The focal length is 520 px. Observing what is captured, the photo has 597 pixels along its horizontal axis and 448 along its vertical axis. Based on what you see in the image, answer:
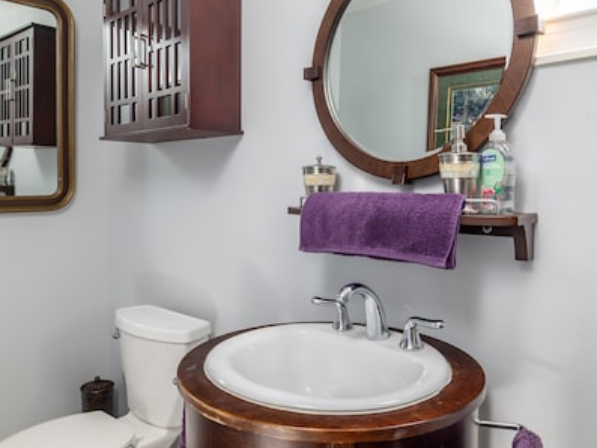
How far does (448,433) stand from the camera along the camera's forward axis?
36.2 inches

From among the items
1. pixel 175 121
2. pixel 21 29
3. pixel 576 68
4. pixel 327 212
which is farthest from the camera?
pixel 21 29

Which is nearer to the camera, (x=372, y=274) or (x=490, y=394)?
(x=490, y=394)

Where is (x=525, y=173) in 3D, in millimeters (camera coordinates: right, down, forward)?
(497, -112, 1134)

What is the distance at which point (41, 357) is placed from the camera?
2.21 meters

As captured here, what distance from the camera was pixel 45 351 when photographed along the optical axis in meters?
2.22

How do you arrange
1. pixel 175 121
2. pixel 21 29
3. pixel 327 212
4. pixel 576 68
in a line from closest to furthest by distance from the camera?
1. pixel 576 68
2. pixel 327 212
3. pixel 175 121
4. pixel 21 29

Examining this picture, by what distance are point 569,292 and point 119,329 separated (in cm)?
149

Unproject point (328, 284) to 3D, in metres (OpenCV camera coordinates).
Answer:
(0.09, 0.18, 1.53)

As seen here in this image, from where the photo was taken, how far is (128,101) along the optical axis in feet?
5.98

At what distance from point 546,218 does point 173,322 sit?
1.27 meters

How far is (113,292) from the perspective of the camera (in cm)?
241

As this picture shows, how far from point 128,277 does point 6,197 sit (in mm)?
595

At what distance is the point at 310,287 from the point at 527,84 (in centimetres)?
82

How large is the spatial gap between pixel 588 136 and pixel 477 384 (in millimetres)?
543

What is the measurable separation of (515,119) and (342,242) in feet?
1.56

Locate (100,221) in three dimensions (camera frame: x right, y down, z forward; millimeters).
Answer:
(-919, -13, 2387)

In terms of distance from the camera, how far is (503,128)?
1162mm

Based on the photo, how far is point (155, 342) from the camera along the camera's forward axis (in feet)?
5.88

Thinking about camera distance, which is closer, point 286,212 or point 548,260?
point 548,260

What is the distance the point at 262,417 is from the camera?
0.88 m

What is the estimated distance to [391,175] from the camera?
4.35 ft

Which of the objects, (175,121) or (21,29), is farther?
(21,29)
